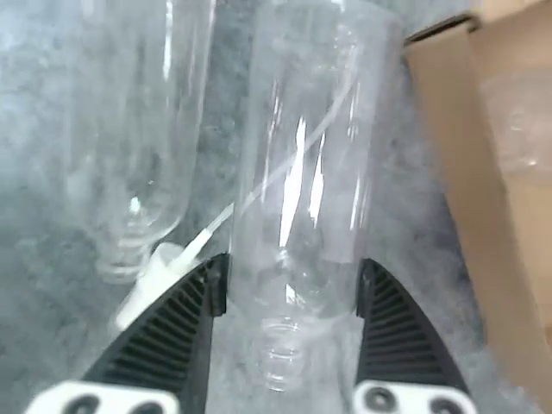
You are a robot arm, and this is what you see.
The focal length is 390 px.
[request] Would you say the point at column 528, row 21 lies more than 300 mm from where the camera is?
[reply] no
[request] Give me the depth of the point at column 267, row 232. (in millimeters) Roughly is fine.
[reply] 136 mm.
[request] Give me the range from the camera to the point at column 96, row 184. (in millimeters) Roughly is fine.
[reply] Somewhere near 155 mm.
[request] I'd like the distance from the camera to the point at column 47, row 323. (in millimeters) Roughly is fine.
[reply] Roughly 169 mm from the viewpoint.
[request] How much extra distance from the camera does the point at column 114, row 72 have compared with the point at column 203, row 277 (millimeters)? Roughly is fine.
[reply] The gap is 27 mm.
